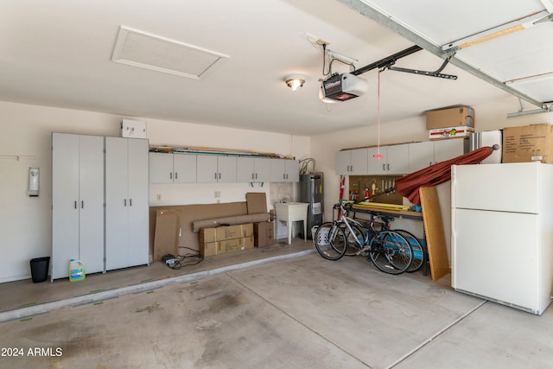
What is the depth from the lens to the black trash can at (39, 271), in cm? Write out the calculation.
Edge pixels: (39, 257), (39, 282)
Real size parallel to the image plane: about 36.4 cm
Apparent size = 282 - 257 = 25 px
Focal length: about 270 px
Depth = focal length * real size / apparent size = 270 * 36.4 / 25 = 393.1 cm
